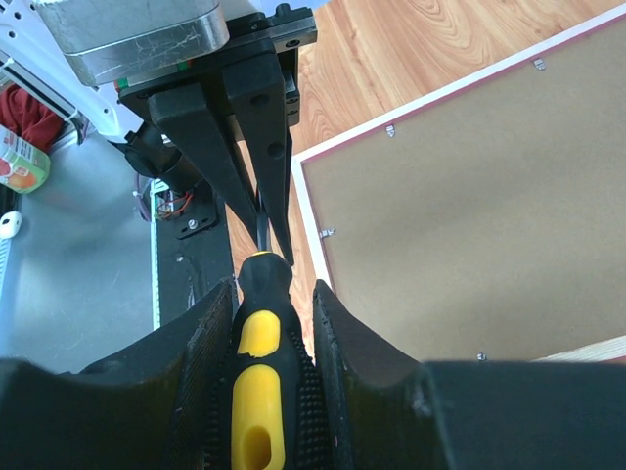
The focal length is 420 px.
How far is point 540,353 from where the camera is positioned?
36.5 centimetres

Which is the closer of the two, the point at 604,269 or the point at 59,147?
the point at 604,269

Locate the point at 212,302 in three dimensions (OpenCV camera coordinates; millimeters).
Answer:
(-28, 19, 116)

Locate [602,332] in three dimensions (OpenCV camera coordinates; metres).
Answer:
(0.236, 0.080, 0.355)

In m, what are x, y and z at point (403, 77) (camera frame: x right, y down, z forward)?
(0.120, -0.209, 0.565)

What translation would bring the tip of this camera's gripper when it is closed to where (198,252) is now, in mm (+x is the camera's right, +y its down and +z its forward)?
(-144, 5, 422)

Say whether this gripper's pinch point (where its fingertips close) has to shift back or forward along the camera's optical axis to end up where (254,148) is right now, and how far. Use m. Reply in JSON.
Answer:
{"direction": "forward", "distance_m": 0.037}

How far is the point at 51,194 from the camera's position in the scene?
781mm

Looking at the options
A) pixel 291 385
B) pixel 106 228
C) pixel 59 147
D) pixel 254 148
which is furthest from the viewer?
pixel 59 147

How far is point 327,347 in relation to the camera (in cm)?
8.8

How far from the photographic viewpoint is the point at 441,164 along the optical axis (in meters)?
0.481

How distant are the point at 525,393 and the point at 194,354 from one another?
63 mm

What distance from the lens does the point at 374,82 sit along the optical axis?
22.93 inches

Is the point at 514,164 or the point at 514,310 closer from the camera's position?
the point at 514,310

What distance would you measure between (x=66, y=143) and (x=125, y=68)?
870 mm

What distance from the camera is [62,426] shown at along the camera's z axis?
1.27 inches

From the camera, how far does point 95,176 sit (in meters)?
0.747

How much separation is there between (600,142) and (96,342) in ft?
2.142

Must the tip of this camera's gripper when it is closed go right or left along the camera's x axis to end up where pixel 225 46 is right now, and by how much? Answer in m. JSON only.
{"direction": "left", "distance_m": 0.019}

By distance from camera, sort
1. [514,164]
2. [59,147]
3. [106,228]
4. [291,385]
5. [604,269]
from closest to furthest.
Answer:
[291,385]
[604,269]
[514,164]
[106,228]
[59,147]

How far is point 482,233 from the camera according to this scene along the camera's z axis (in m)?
0.427

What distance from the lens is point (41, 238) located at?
0.733 meters

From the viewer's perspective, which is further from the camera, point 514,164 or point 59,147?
point 59,147

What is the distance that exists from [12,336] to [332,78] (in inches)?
25.52

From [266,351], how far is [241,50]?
0.110 m

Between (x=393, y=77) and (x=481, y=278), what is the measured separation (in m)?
0.306

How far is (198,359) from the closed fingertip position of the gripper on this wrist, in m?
0.071
